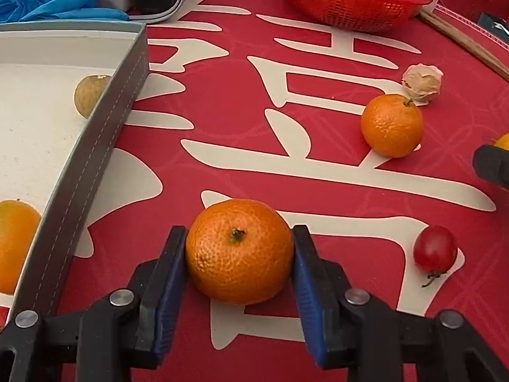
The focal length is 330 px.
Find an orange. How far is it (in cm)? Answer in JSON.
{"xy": [238, 240], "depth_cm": 9.8}
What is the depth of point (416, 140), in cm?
15.2
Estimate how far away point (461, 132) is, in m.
0.189
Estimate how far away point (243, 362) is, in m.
0.101
